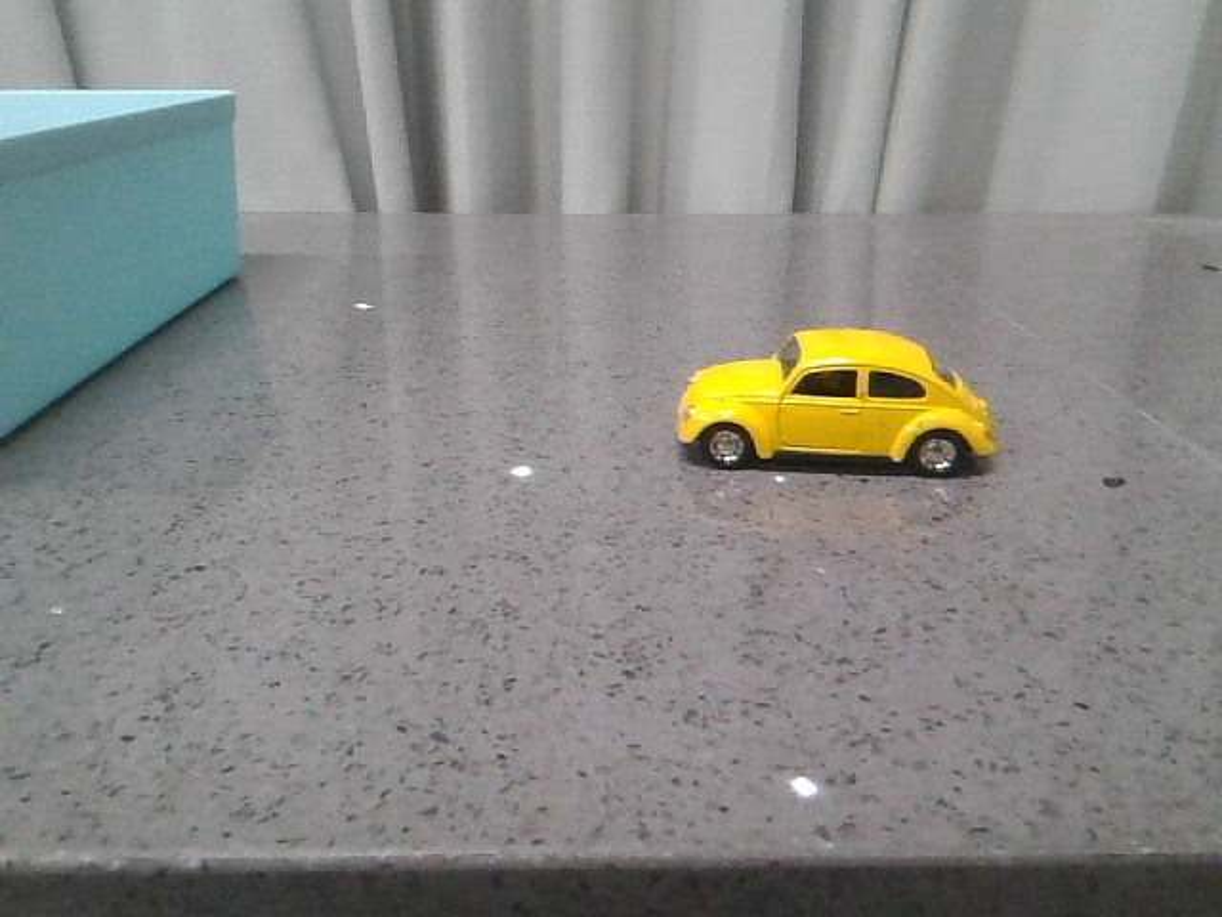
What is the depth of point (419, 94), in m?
0.823
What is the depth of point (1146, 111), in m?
0.738
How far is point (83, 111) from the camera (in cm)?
53.5
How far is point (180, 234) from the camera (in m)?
0.467
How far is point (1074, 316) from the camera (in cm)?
80.6
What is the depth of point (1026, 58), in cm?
77.5
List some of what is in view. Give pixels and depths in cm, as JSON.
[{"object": "yellow toy beetle car", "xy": [881, 394], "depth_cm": 30.4}, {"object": "white pleated curtain", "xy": [346, 106], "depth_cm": 79.1}]
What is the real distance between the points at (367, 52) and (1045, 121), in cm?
54.8
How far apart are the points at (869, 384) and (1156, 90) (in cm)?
60.6
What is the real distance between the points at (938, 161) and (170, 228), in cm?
57.3
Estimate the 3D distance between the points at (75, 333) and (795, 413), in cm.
28.3
